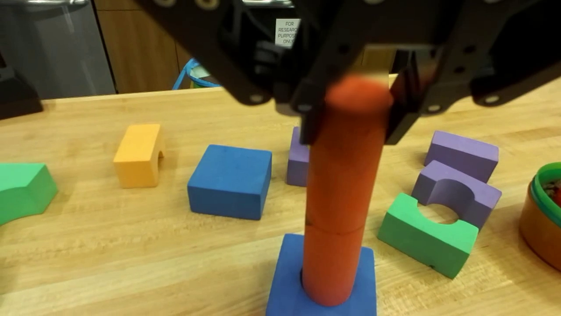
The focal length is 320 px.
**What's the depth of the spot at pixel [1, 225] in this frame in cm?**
About 24.7 cm

